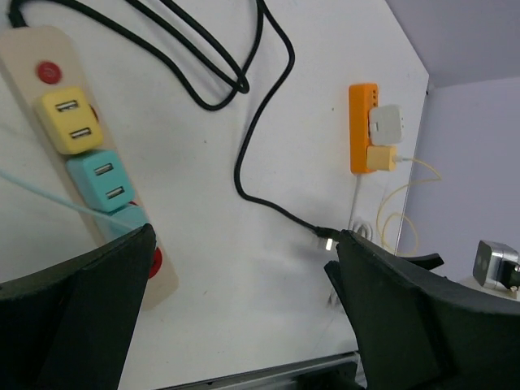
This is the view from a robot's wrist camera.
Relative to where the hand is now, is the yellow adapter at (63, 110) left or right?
left
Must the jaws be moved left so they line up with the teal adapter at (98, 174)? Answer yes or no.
yes
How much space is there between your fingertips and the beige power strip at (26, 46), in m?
about 0.206 m
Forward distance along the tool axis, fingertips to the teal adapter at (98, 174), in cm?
about 6.7 cm
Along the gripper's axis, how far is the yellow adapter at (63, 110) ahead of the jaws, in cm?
about 8.3 cm
